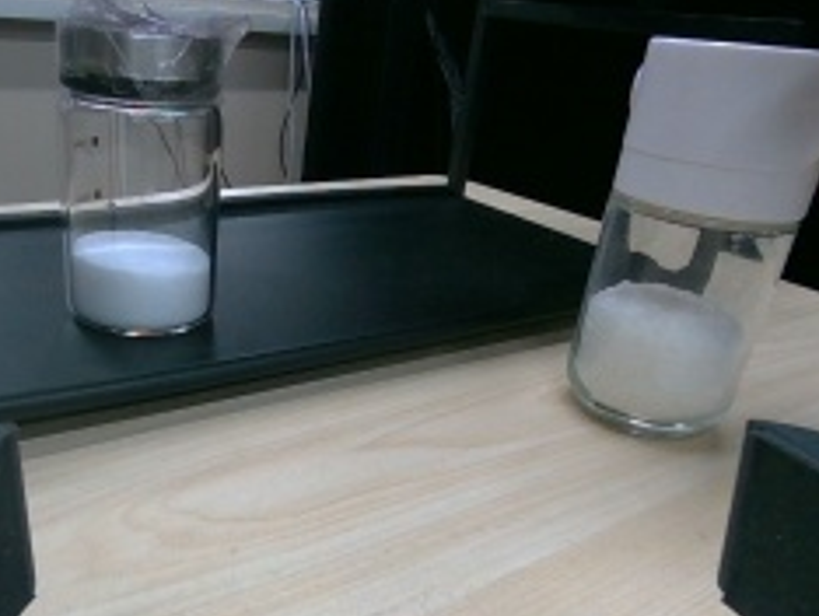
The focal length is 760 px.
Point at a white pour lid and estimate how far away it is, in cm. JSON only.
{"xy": [743, 110], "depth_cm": 21.5}
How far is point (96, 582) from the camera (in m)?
0.186
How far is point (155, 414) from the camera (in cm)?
26.1
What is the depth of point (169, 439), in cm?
24.8
